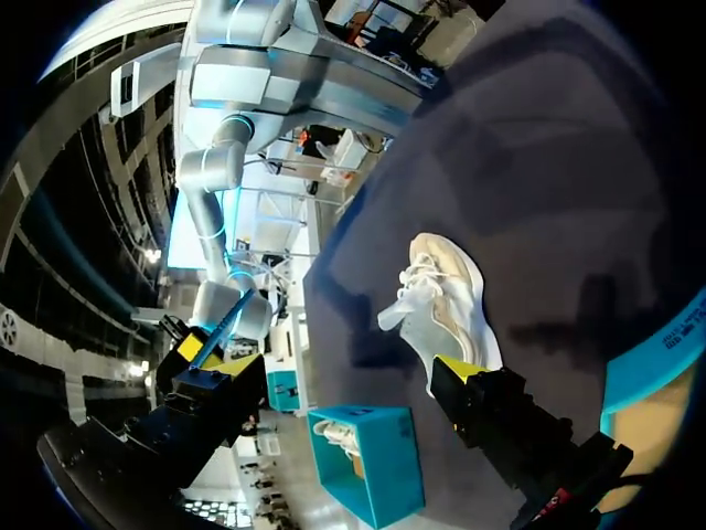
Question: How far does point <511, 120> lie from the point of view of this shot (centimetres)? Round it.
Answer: 26 cm

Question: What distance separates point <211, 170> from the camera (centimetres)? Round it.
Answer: 46 cm

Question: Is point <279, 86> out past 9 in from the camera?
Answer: Yes

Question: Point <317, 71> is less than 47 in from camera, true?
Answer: Yes

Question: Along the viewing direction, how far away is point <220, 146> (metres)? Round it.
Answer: 0.48 m

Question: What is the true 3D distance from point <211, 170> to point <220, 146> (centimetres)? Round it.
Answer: 8 cm

